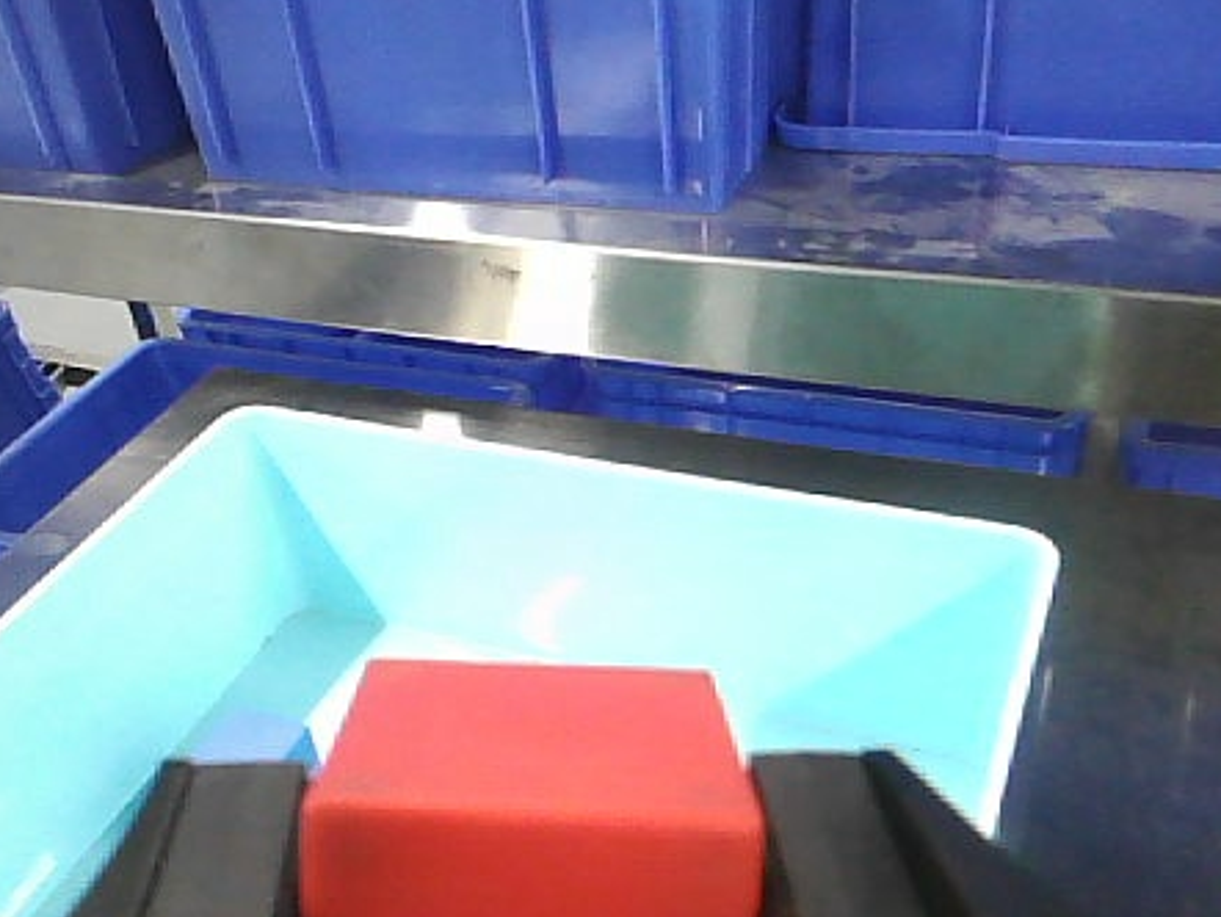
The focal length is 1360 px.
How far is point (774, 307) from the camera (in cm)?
59.3
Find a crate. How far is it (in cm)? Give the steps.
Position in the image: (440, 26)
Endpoints: (167, 34), (796, 34)
Size in pixels = 796 − 167 = 629 px
Real size ≈ 33.0 cm
Depth = focal length × real size / size in pixels = 1360 × 33.0 / 629 = 71.4 cm
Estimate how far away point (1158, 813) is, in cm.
45.0
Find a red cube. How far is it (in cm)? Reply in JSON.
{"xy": [531, 838], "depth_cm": 9.7}
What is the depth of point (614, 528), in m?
0.486
